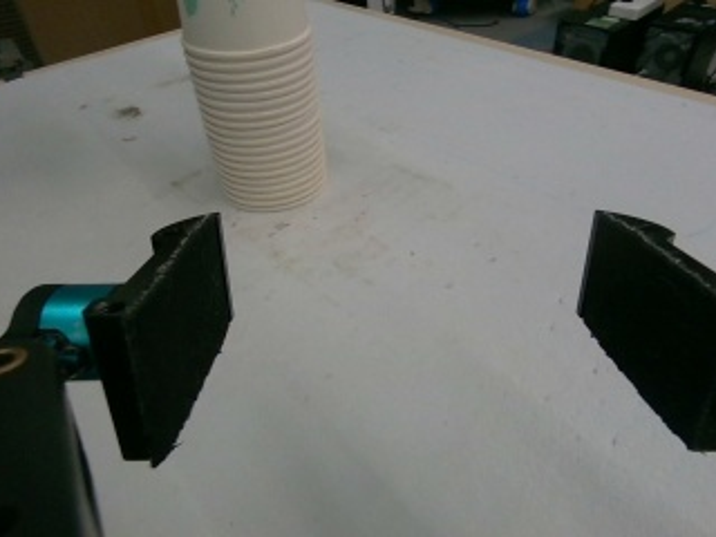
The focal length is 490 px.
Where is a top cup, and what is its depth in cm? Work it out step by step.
Location: (236, 27)
Edges: (182, 27), (307, 27)
Apparent span = 307 - 182 = 125 px
Real span ≈ 6.4 cm
Distance = focal length × real span / apparent span = 490 × 6.4 / 125 = 25.1 cm
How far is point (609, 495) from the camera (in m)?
0.17
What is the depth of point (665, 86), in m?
0.43
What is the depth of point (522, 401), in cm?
20.4
